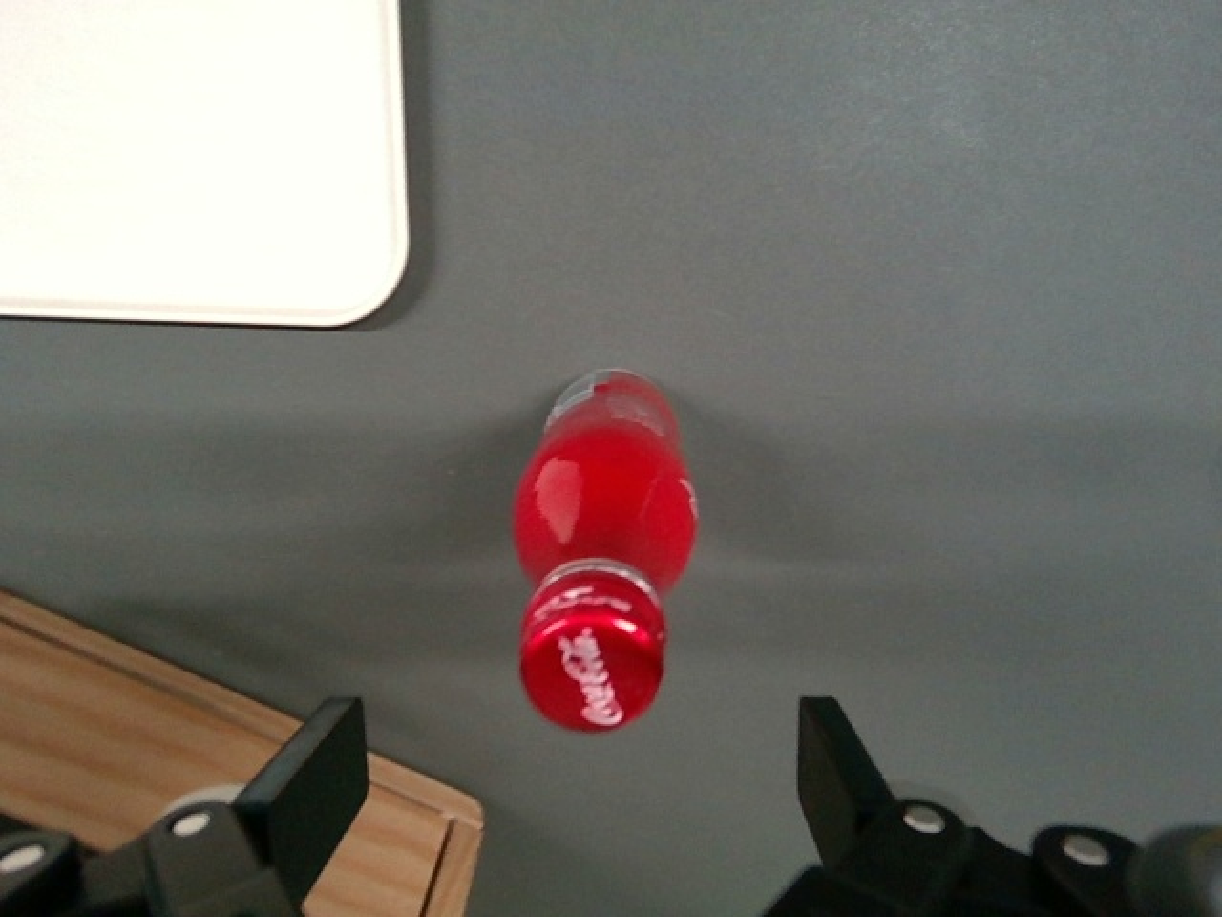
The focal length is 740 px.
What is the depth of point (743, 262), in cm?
28.8
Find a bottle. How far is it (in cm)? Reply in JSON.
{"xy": [604, 507], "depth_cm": 17.5}
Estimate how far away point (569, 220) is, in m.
0.28
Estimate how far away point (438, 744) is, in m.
0.35
